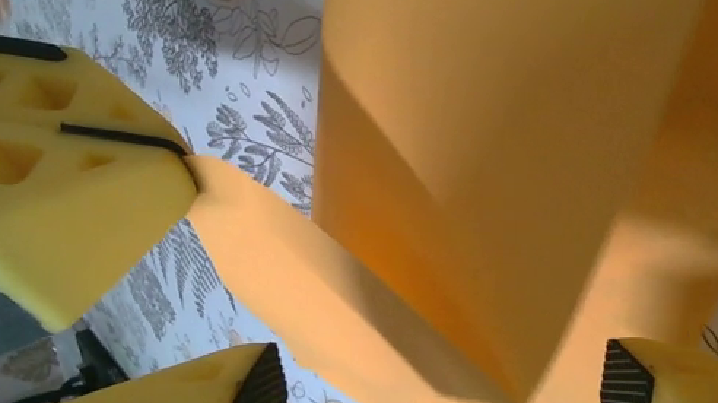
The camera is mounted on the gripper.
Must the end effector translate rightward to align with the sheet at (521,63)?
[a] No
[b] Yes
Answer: b
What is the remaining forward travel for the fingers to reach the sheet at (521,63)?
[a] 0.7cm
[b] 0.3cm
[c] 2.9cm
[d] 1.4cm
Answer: c
